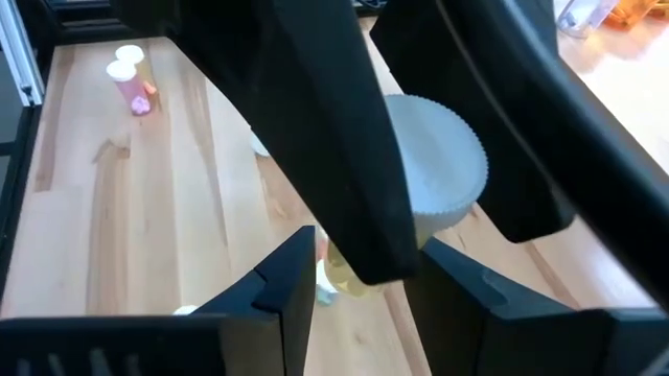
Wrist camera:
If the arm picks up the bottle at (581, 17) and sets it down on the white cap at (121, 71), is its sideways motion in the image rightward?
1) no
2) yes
1
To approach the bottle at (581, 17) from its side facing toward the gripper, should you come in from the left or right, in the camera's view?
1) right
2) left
2
